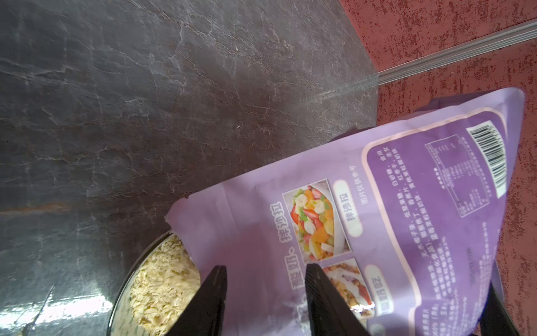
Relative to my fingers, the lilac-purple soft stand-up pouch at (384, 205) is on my right.
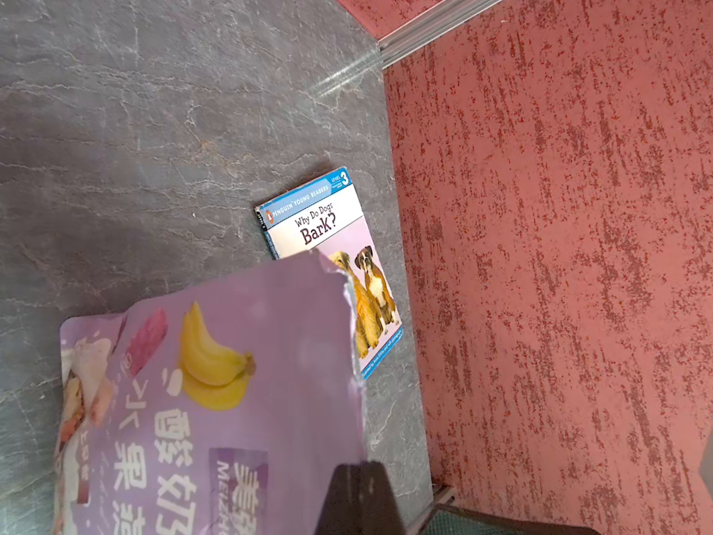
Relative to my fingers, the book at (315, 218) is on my left.
